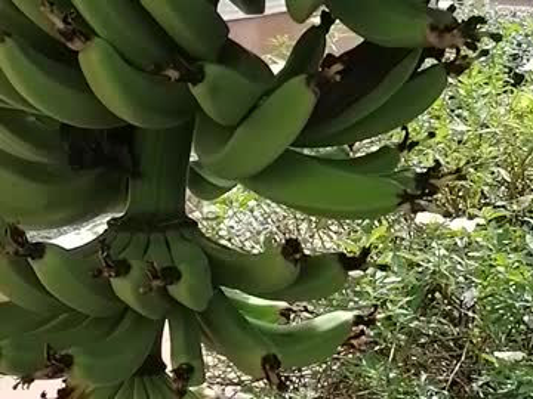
the green banana seen at [326, 188] z-depth ... 129 cm
the point at [153, 154] z-depth ... 133 cm
the point at [393, 19] z-depth ... 126 cm
the point at [181, 45] z-depth ... 125 cm
